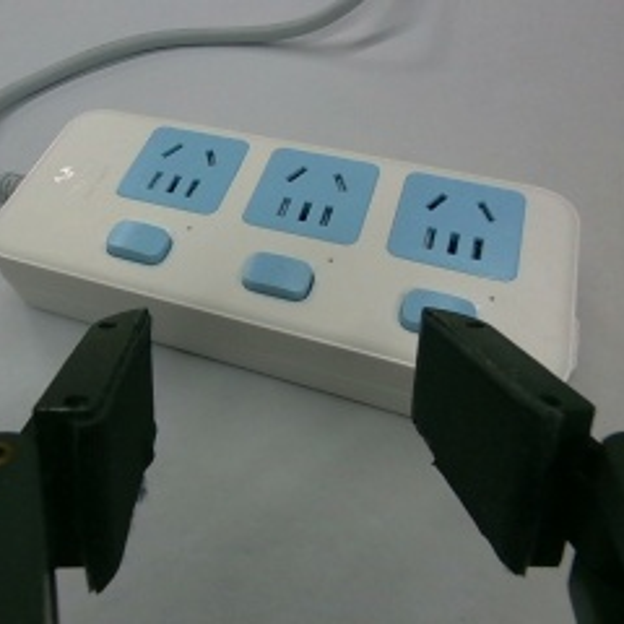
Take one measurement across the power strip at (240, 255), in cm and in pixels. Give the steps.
Actual size ≈ 16.5 cm
Edges: (3, 209), (575, 321)
Size in the image = sqrt((575 - 3)^2 + (321 - 209)^2) = 583 px
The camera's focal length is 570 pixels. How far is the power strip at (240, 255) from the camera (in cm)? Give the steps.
Distance = focal length * actual size / size in the image = 570 * 16.5 / 583 = 16.1 cm
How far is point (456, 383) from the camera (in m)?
0.087
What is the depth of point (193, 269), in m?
0.157
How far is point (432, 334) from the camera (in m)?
0.094
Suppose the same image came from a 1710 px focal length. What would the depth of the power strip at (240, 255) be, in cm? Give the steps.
Distance = focal length * actual size / size in the image = 1710 * 16.5 / 583 = 48.4 cm
